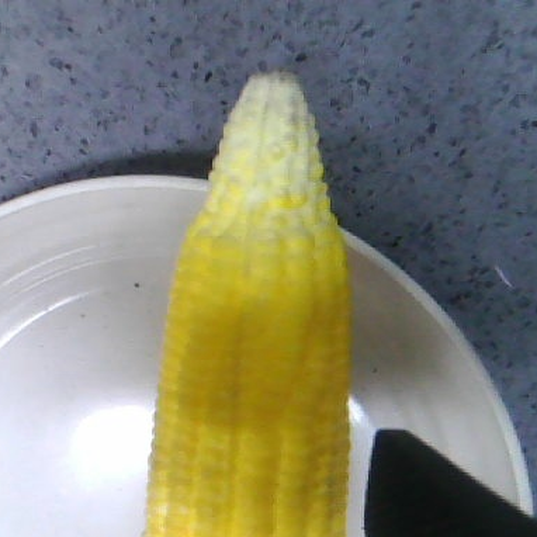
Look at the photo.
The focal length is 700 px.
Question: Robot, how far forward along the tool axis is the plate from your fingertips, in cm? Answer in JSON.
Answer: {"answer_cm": 8}

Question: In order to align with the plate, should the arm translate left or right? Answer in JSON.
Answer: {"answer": "left"}

